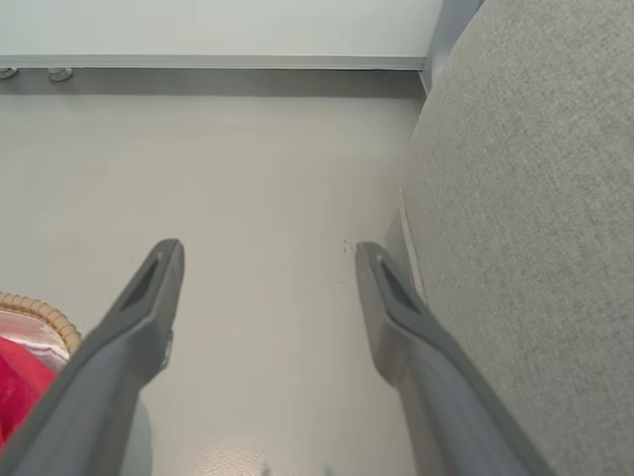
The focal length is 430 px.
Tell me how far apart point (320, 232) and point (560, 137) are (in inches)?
12.64

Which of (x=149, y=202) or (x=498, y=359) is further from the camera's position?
(x=149, y=202)

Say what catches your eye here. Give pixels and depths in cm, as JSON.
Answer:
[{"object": "seat", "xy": [613, 210], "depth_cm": 17.2}]

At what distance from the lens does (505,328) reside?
8.61 inches

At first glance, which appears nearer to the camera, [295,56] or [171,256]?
[171,256]

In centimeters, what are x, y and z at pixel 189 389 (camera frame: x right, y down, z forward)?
(-11.7, 13.9, 38.8)

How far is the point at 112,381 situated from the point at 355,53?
1.902 feet

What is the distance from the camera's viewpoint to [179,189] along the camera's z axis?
519 millimetres

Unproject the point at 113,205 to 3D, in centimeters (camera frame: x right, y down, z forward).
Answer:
(-24.7, -3.9, 49.4)

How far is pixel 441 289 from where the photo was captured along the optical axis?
0.290 metres

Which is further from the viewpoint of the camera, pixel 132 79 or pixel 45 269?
pixel 132 79

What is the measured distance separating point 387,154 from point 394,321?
1.702 ft

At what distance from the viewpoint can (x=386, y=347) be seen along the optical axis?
91 mm

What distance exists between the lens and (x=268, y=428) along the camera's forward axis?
14.89 inches

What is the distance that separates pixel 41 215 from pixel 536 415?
0.517 meters

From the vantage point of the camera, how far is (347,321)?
444 millimetres

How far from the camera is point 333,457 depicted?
0.373 m

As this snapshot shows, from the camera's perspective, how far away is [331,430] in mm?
385
